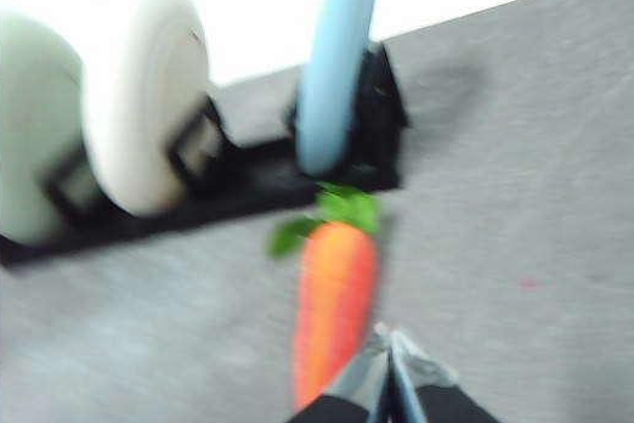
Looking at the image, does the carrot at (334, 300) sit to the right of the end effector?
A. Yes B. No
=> B. No
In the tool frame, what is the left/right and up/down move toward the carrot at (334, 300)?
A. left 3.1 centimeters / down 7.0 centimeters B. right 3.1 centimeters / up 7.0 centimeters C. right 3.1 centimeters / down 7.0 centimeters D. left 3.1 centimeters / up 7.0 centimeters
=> A. left 3.1 centimeters / down 7.0 centimeters
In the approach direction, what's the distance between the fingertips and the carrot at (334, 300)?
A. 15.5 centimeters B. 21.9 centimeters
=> A. 15.5 centimeters
